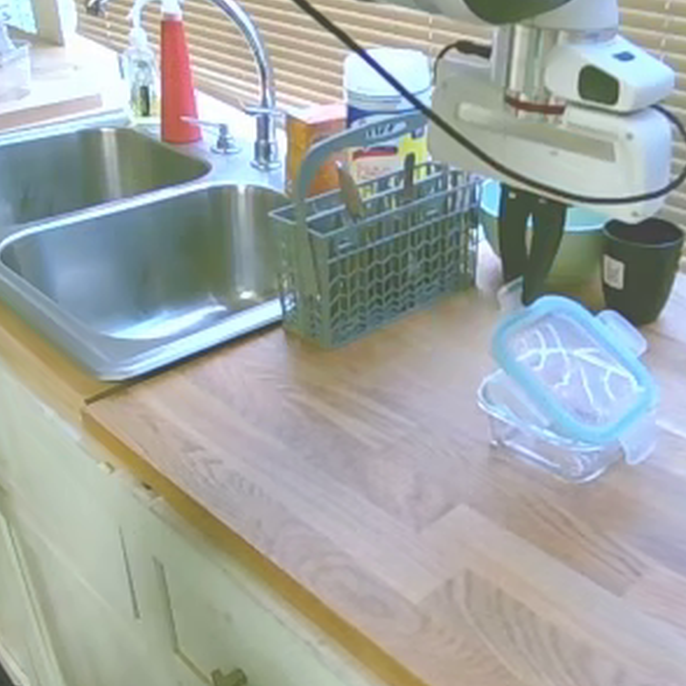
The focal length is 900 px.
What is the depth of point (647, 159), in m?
0.611
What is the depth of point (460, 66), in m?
0.694
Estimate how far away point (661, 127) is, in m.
0.618
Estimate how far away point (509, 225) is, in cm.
72.0
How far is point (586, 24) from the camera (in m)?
0.601
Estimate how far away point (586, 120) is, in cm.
62.6
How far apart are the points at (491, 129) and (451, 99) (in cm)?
4.3
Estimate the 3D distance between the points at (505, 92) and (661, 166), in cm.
13.0
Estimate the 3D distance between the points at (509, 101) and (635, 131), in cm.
10.2
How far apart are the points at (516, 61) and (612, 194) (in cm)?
11.4
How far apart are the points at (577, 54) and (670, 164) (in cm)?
10.4
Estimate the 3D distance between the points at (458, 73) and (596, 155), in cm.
13.2
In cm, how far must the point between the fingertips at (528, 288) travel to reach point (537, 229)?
6.1
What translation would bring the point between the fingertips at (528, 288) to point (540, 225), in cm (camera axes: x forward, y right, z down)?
-4.6, 0.4, -4.6
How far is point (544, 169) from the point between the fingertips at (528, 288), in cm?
11.3
